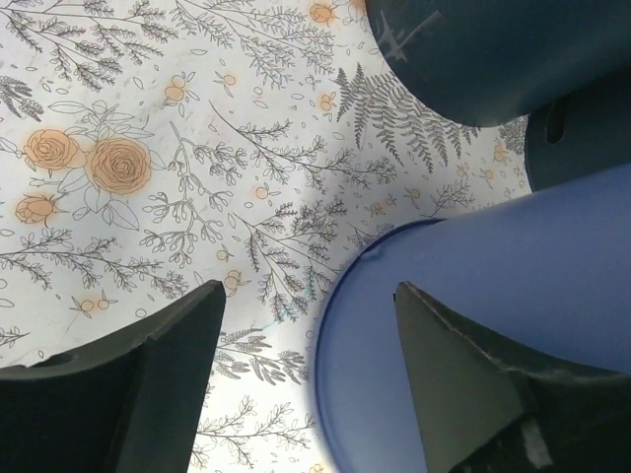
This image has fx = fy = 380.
distance from camera to the spot at pixel [105, 411]?
(A) 67.0cm
(B) 14.4cm
(C) 6.7cm
(D) 31.1cm
Answer:
(C)
What's the depth of the spot at pixel [382, 178] in this frame?
(A) 118.9cm
(B) 228.5cm
(C) 32.2cm
(D) 61.9cm
Answer:
(C)
I need the actual distance from the spot at pixel [462, 376] to the spot at pixel [187, 149], not the on-screen one.
(A) 40.1cm
(B) 24.4cm
Answer:
(B)
